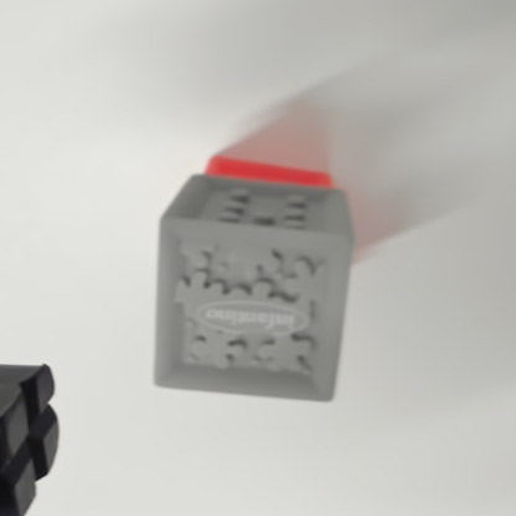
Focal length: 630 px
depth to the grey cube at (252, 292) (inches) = 7
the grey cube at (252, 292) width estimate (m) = 0.05
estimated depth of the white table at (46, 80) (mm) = 271
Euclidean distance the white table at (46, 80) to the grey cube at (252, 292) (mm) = 152
